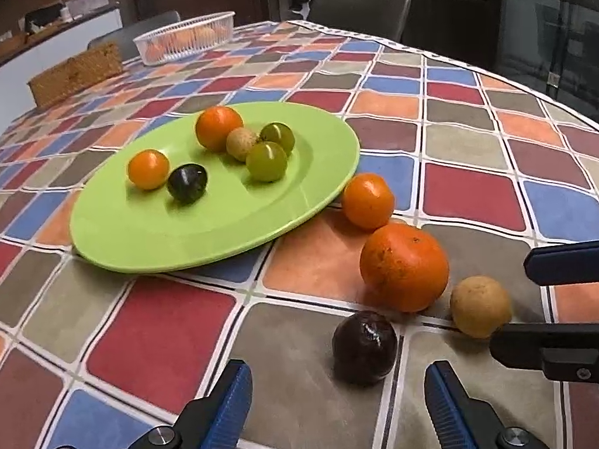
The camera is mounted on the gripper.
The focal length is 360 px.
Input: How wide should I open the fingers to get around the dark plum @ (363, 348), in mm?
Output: 25 millimetres
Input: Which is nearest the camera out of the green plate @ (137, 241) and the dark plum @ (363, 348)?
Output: The dark plum
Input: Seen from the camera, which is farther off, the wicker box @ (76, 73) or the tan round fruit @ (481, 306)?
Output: The wicker box
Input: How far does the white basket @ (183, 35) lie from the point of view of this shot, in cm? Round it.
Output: 62 centimetres
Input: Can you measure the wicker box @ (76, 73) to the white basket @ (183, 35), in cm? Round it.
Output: 30 centimetres
